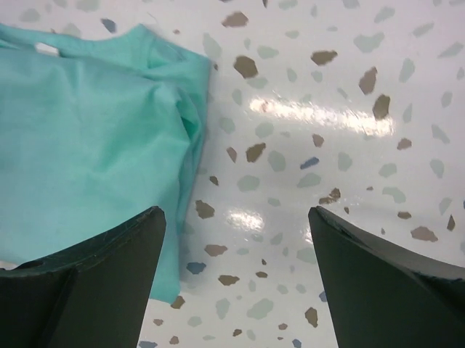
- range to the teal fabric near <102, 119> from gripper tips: 14.2 centimeters.
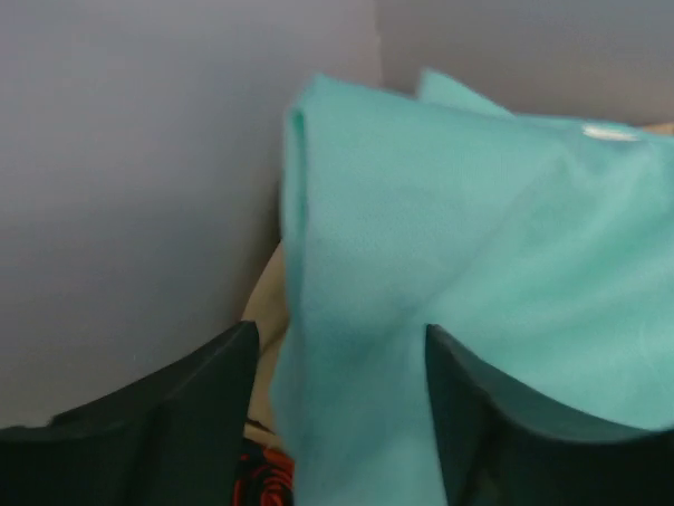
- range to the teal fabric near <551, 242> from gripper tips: 9.8 centimeters.
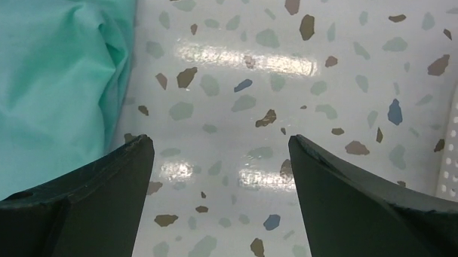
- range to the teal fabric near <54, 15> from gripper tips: 13.8 centimeters.
